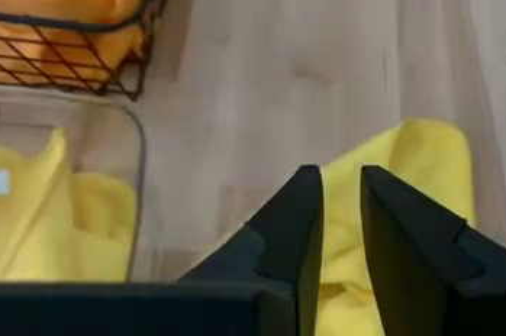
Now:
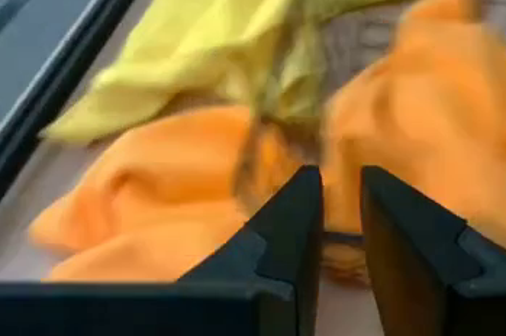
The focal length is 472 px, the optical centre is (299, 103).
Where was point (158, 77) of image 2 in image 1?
out of view
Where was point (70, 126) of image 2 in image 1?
out of view
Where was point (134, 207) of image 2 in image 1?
out of view
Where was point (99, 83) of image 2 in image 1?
out of view
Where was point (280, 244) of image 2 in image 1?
on the gripper
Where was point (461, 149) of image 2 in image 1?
out of view
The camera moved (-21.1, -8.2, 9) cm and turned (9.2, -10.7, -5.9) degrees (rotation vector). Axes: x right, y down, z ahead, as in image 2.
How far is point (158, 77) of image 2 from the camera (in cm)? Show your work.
In image 1: out of view, so can't triangulate
Estimated depth ≈ 34.1 cm
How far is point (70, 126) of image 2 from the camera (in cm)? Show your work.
In image 1: out of view, so can't triangulate
Estimated depth ≈ 33.8 cm
